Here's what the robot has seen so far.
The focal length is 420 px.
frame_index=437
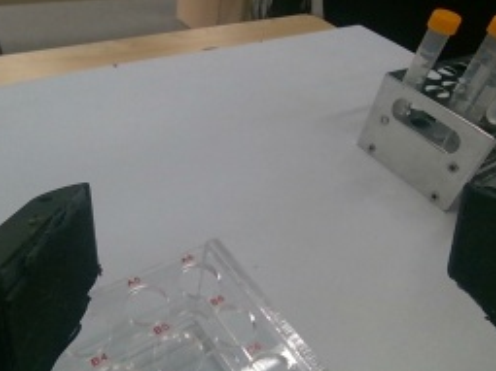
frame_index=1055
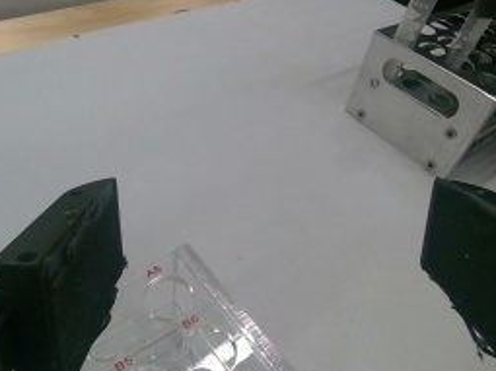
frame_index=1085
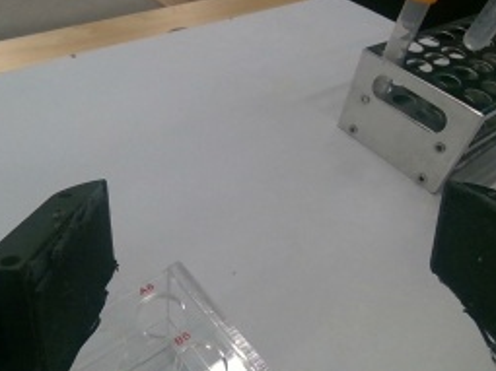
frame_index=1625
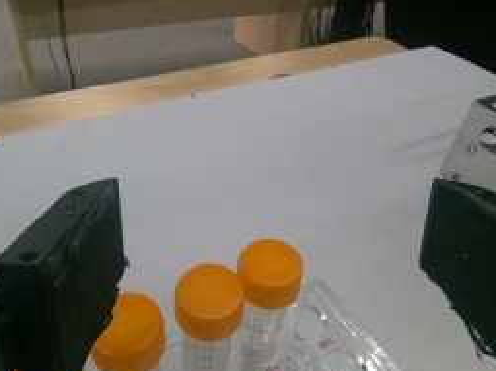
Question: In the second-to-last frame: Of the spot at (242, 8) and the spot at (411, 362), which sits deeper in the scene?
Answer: The spot at (242, 8) is the farther one.

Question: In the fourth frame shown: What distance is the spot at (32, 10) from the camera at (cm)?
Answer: 134.3 cm.

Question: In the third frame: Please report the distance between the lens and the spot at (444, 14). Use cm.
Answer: 111.5 cm, roughly.

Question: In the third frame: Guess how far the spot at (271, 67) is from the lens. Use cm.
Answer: Estimated at 44.1 cm.

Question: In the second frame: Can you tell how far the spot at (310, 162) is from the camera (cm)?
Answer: The depth is 31.8 cm.

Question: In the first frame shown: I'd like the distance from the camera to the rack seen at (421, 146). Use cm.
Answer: I'd say 34.8 cm.

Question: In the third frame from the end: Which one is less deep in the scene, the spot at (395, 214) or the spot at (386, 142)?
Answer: Pretty sure it's the spot at (395, 214).

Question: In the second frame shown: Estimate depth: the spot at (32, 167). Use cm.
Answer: Roughly 27.3 cm from the viewpoint.

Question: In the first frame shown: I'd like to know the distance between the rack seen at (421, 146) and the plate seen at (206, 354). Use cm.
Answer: About 26.7 cm.

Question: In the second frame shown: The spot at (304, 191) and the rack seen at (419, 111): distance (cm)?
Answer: Roughly 10.7 cm in a straight line.

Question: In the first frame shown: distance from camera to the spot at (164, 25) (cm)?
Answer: 226.1 cm or so.

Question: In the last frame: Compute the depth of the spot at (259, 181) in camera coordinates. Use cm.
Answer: Looks like 35.9 cm.

